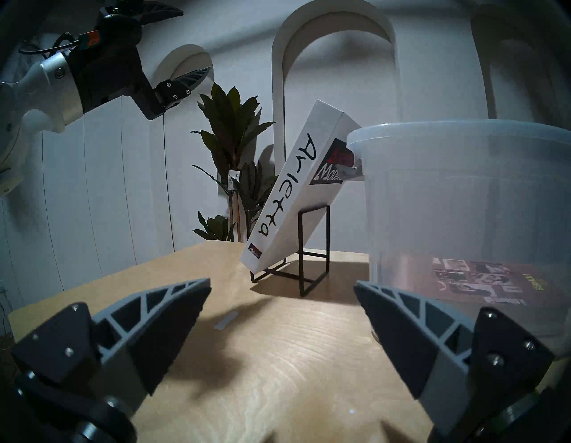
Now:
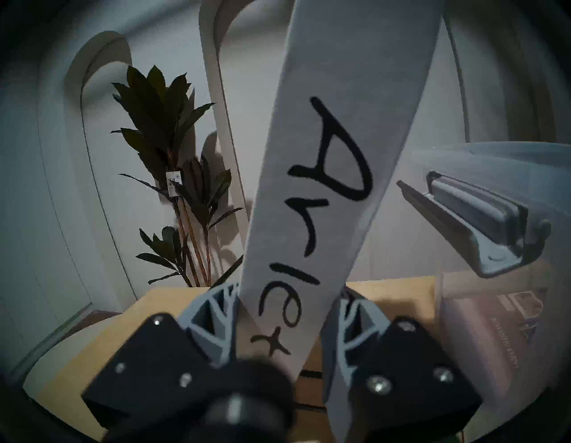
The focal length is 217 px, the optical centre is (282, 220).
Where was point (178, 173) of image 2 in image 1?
[237, 173]
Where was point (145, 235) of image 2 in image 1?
[201, 217]
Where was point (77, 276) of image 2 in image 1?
[130, 243]
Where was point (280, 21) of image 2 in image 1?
[338, 59]
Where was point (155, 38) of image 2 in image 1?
[235, 60]
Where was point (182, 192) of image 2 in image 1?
[237, 188]
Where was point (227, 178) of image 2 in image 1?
[274, 182]
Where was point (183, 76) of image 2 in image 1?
[254, 98]
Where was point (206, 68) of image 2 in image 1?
[273, 93]
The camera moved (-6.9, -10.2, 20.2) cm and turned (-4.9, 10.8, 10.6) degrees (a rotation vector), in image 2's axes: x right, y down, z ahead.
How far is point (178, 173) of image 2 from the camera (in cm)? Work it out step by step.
Same point in image 1: (237, 173)
Lens distortion: small
With the camera's turn undone = (237, 173) rotated by (4.9, -10.8, -10.6) degrees = (180, 163)
Shift in y = 163 - 173 = -10 px
Pixels from centre = 163 - 220 = -57 px
Depth = (focal length * move down - pixels from centre * move ahead) / shift = (217 * (-10.2) - (-57) * 20.2) / (-10) = (-2213.4 - (-1151.4)) / (-10) = -1062 / (-10) = 106.2 cm
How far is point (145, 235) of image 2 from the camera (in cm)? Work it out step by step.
Same point in image 1: (201, 217)
Lens distortion: too large to triangulate
Depth by eye ≈ 114.9 cm
